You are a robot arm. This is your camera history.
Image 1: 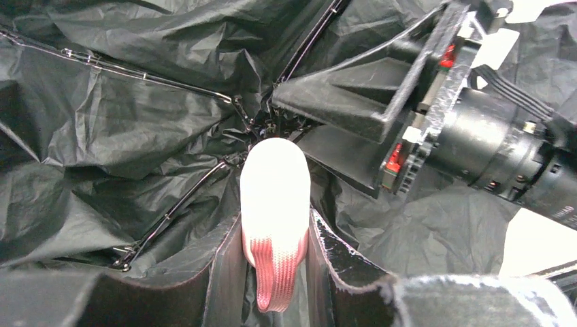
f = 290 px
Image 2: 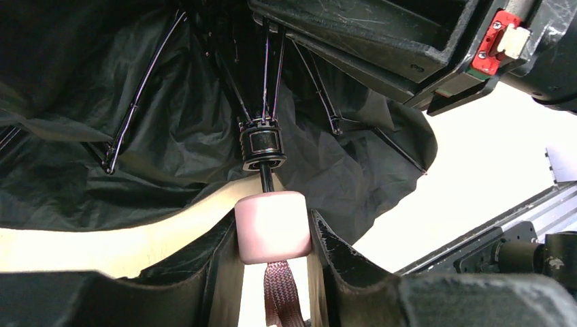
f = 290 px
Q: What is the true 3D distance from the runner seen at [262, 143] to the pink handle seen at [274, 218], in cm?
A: roughly 3.3 cm
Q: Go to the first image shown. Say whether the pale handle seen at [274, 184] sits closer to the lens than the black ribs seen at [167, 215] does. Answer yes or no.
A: yes
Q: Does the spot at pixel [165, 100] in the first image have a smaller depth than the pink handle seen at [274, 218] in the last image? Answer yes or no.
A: no
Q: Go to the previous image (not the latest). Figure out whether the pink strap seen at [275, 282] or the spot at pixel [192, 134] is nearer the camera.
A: the pink strap seen at [275, 282]
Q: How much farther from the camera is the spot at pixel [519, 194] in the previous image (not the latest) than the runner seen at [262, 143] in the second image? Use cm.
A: 4.2 cm
